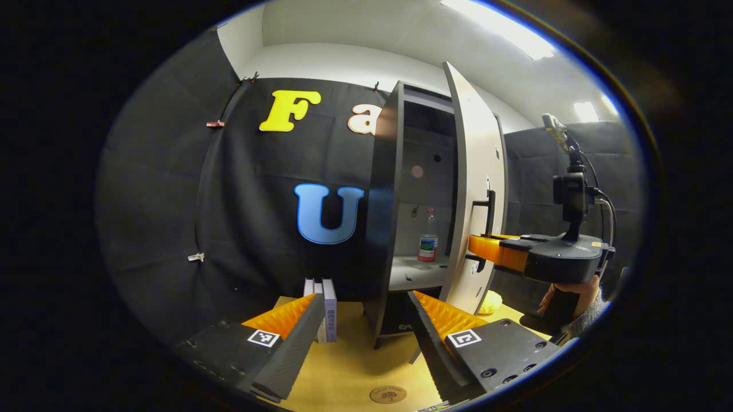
Of pixel (x=383, y=183) and pixel (x=216, y=254), the one with the larger depth is pixel (x=216, y=254).
The camera is separated from pixel (x=340, y=208) by 826 millimetres.
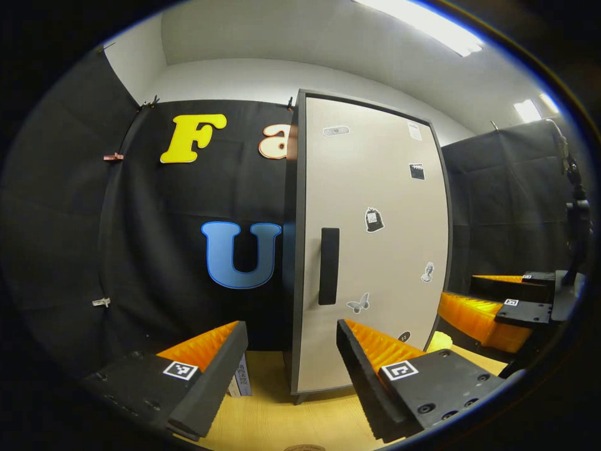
Of pixel (x=225, y=198) and pixel (x=391, y=277), the one with the larger depth is pixel (x=225, y=198).
The camera is separated from pixel (x=424, y=110) by 1317 millimetres.
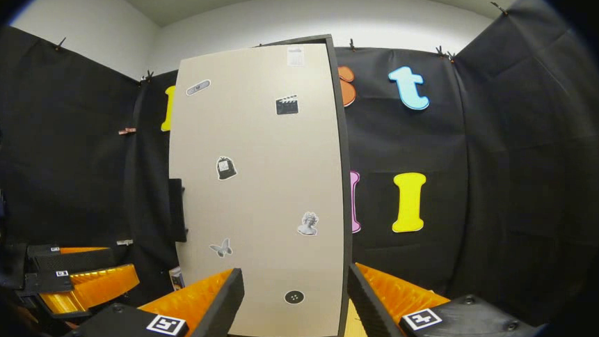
Of pixel (x=414, y=223) and pixel (x=314, y=228), the one with the larger depth is pixel (x=414, y=223).
The camera is separated from pixel (x=363, y=246) by 895 millimetres.
